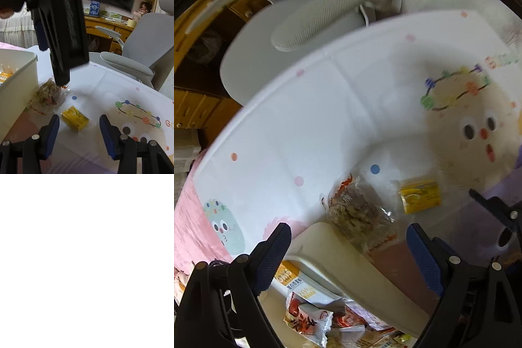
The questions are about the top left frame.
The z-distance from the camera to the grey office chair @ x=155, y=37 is 0.436 m.
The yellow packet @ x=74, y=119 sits 0.162 m from the camera.
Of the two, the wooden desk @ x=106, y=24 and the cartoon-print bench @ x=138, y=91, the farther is the wooden desk.
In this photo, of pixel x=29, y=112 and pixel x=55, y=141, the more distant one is pixel x=29, y=112.
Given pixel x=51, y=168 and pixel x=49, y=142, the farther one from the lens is pixel x=51, y=168.
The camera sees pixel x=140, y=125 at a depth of 0.189 m.
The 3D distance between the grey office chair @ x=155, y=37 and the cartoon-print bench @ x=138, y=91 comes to 0.408 m.
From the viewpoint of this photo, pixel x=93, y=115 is 0.194 m away.
